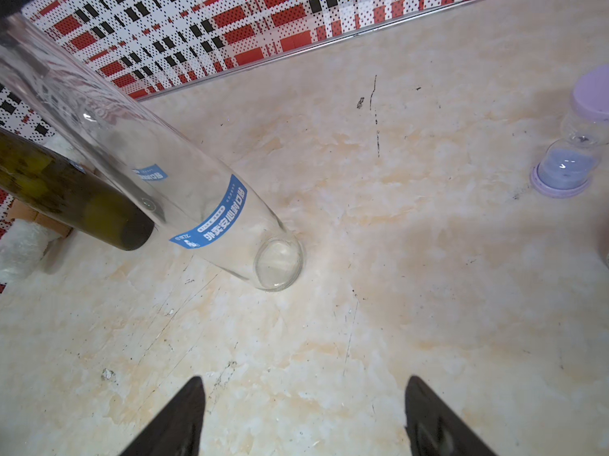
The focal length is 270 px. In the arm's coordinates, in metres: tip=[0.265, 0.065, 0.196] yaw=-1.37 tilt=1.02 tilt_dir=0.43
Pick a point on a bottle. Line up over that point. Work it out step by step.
Bottle: pixel (30, 171)
Going straight down, the gripper lands at: (374, 401)
Gap right in the image ~ -0.358 m
Gap up in the image ~ 0.224 m
Image right, in the arm's axes = (cos(yaw), sin(yaw)) = (cos(-1.37), sin(-1.37)) = (0.199, -0.980)
Image up, in the arm's axes = (-sin(yaw), cos(yaw)) = (0.980, 0.199)
Move = gap right * image right + gap up * image up = -0.358 * (0.199, -0.980) + 0.224 * (0.980, 0.199) = (0.148, 0.395) m
Target = tip + move = (0.265, 0.065) + (0.148, 0.395) = (0.413, 0.460) m
Distance to move = sqrt(0.148**2 + 0.395**2) = 0.422 m
Lined up before the move (within 0.02 m)? 0.422 >= 0.02, so no
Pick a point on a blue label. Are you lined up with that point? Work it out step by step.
Blue label: pixel (212, 229)
Going straight down, the gripper lands at: (374, 401)
Gap right in the image ~ -0.091 m
Gap up in the image ~ 0.108 m
Image right, in the arm's axes = (cos(yaw), sin(yaw)) = (cos(-1.37), sin(-1.37)) = (0.199, -0.980)
Image up, in the arm's axes = (-sin(yaw), cos(yaw)) = (0.980, 0.199)
Move = gap right * image right + gap up * image up = -0.091 * (0.199, -0.980) + 0.108 * (0.980, 0.199) = (0.088, 0.111) m
Target = tip + move = (0.265, 0.065) + (0.088, 0.111) = (0.353, 0.176) m
Distance to move = sqrt(0.088**2 + 0.111**2) = 0.142 m
Lined up (within 0.02 m)? 0.142 >= 0.02, so no
